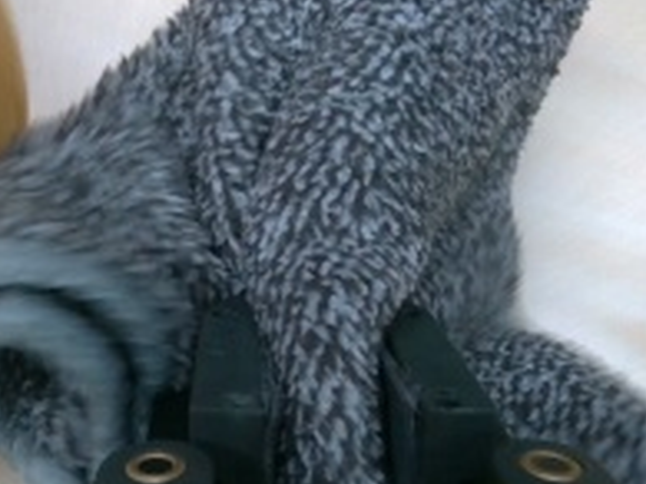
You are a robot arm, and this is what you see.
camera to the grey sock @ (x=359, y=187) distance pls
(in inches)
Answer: The distance from the camera to the grey sock @ (x=359, y=187) is 3.6 inches.
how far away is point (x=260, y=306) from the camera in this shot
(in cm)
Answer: Relative to the camera, point (x=260, y=306) sits at a depth of 8.8 centimetres.
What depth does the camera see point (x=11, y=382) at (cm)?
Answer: Point (x=11, y=382) is at a depth of 9.1 centimetres.
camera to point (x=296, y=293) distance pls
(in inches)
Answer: The depth of point (x=296, y=293) is 3.4 inches.
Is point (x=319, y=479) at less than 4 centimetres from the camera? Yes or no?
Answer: no
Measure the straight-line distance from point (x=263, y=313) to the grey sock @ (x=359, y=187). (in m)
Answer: The direct distance between point (x=263, y=313) and the grey sock @ (x=359, y=187) works out to 0.020 metres.
